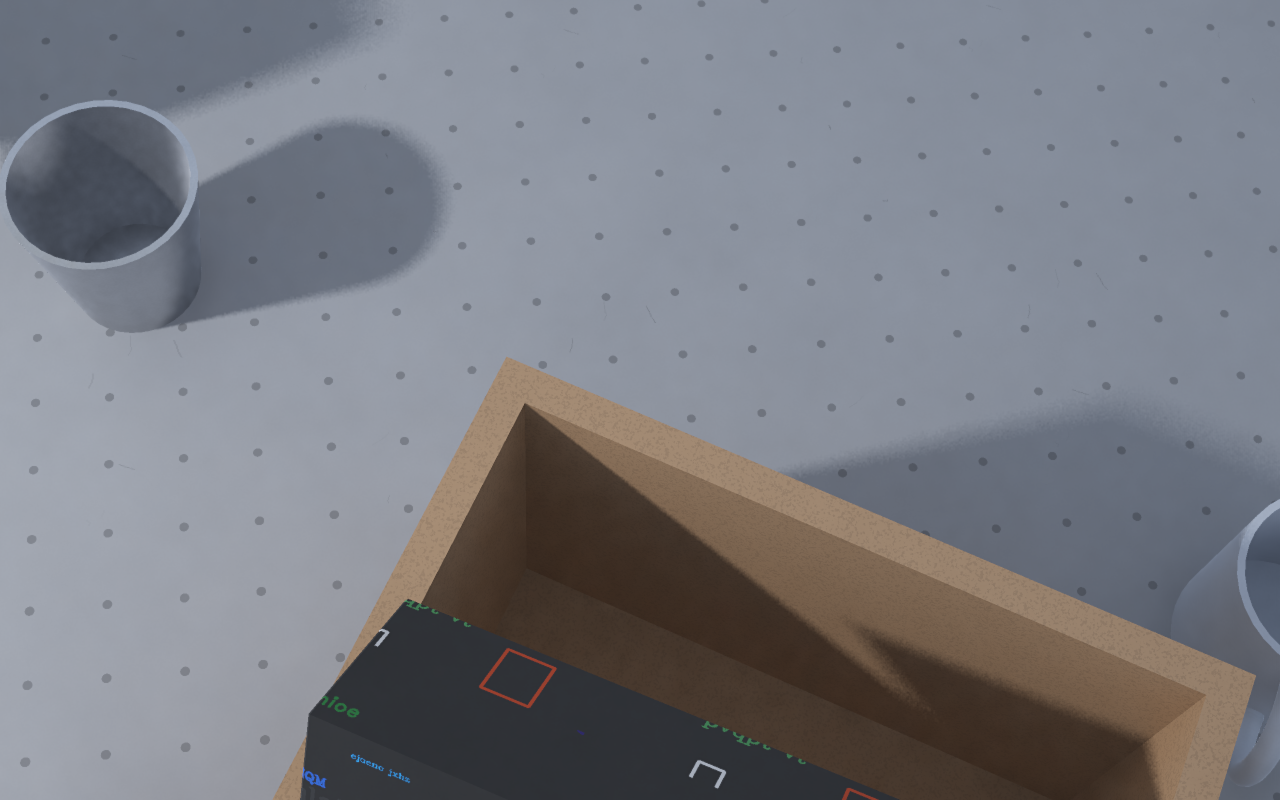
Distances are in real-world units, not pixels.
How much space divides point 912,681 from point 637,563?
0.363 feet

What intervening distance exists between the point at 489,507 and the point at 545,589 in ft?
0.459

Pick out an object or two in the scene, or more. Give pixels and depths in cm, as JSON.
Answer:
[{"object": "cup", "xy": [109, 211], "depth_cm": 79.0}]

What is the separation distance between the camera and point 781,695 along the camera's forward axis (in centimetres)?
73.1

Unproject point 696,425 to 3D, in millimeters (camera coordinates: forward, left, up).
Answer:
(781, -24, -11)

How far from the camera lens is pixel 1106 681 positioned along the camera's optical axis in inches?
23.28

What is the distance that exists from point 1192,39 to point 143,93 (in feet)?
1.634

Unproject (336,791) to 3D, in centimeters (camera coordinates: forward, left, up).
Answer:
(50.5, 8.4, -10.9)

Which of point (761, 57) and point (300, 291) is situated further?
point (761, 57)

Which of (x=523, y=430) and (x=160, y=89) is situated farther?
(x=160, y=89)

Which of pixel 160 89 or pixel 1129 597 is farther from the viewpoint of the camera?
pixel 160 89

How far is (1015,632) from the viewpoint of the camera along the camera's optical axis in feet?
1.929

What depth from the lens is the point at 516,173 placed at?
827 millimetres

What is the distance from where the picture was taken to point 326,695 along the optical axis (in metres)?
0.501

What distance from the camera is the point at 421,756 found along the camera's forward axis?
1.602 ft

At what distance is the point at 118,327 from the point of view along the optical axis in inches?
30.63

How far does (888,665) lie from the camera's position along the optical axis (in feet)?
2.182

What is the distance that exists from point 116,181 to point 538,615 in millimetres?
260
